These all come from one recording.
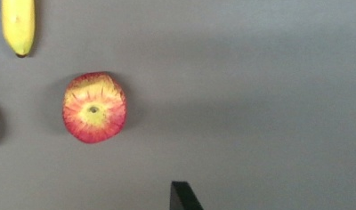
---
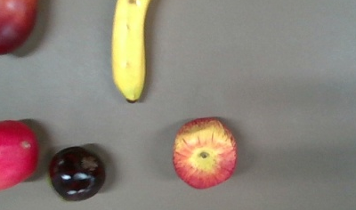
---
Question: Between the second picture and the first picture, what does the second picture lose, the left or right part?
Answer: Right.

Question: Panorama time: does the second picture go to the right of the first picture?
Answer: No.

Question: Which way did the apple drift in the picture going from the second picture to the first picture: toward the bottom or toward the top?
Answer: Toward the top.

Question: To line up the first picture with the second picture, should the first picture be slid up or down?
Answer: Down.

